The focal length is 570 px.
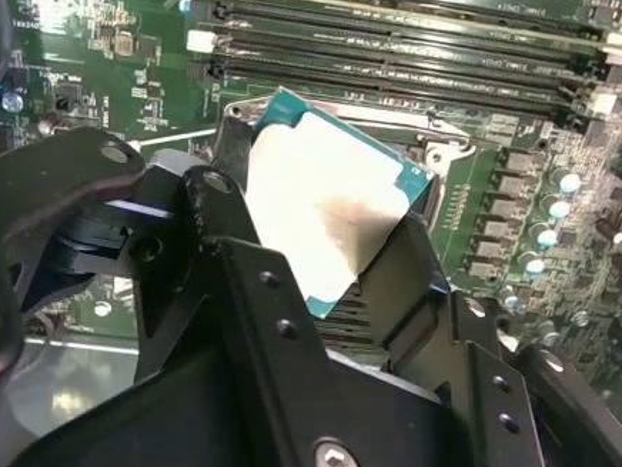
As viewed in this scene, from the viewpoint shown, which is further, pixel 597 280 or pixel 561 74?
pixel 597 280

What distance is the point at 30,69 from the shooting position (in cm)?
21.1

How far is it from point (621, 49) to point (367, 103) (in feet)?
0.295

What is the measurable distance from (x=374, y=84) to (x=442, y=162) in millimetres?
44

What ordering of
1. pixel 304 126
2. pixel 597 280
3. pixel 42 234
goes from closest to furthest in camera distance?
pixel 42 234 < pixel 304 126 < pixel 597 280

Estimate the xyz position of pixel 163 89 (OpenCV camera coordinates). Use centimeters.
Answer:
(-5.8, -5.7, 21.8)

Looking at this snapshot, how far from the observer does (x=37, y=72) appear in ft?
0.695

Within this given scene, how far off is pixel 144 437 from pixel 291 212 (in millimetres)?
86

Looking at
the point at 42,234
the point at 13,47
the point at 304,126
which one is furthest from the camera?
the point at 13,47

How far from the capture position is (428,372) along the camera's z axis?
0.364 ft

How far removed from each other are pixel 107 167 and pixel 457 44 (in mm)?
161

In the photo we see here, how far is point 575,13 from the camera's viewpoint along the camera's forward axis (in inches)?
8.41

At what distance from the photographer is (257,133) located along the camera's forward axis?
134mm

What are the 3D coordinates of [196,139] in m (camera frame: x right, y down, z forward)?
(-0.047, -0.039, 0.229)

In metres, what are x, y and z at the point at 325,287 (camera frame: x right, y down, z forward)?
(0.004, 0.015, 0.154)

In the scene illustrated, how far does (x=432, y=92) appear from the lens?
0.224 meters

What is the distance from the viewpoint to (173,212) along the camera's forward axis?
0.348 feet

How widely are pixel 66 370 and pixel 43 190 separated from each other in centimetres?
19.6

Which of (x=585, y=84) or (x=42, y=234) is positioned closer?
(x=42, y=234)

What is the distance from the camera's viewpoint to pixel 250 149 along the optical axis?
0.133 m

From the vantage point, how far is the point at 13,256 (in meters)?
0.077

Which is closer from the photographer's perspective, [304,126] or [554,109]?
[304,126]

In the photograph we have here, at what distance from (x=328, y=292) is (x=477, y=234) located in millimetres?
125
